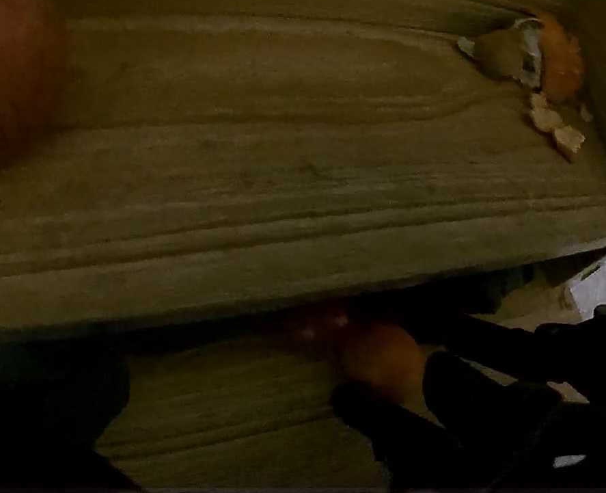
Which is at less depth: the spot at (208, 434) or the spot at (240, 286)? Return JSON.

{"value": "spot at (240, 286)"}

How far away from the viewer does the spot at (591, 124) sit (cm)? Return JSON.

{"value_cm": 21.1}

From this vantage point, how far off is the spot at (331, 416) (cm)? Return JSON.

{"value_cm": 18.5}

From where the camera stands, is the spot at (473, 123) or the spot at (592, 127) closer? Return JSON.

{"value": "spot at (473, 123)"}

